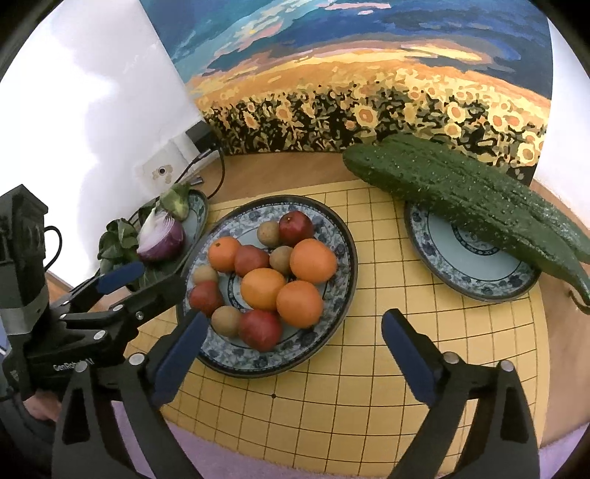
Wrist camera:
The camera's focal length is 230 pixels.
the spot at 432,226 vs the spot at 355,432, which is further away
The spot at 432,226.
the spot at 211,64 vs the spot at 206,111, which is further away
The spot at 206,111.
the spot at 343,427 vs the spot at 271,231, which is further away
The spot at 271,231.
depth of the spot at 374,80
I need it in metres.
0.177 m.
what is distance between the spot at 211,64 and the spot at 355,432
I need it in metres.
0.434 m.
